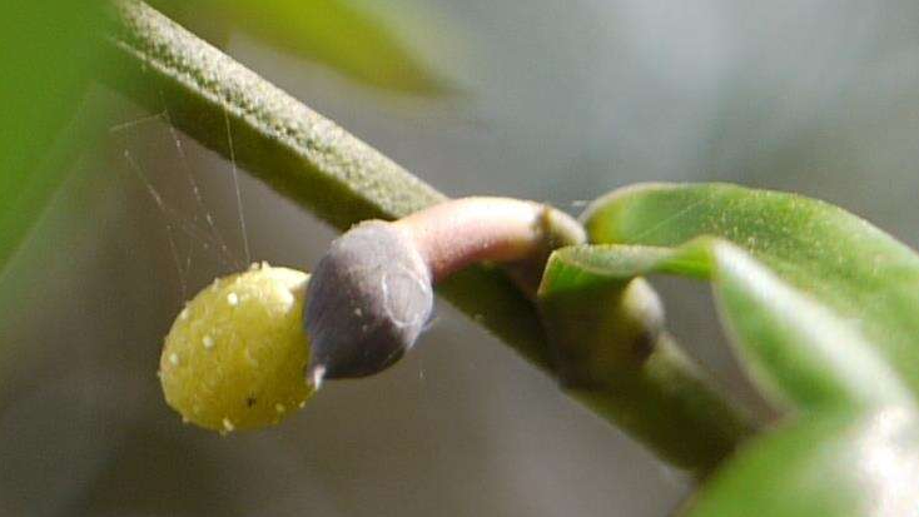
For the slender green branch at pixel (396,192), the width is 4mm.
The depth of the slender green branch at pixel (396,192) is 142mm.
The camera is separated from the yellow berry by 140mm.
